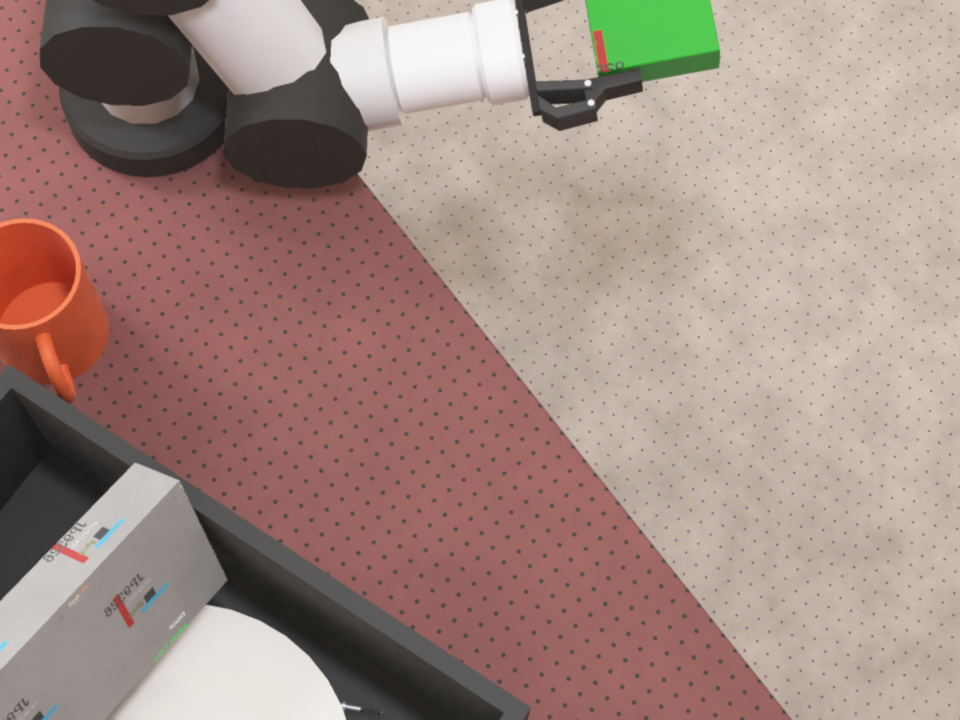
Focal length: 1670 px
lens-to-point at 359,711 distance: 1.1 m.
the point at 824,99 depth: 2.1 m.
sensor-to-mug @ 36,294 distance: 1.2 m.
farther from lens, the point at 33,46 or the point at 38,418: The point at 33,46.
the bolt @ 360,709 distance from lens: 1.1 m.
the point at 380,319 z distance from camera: 1.2 m.
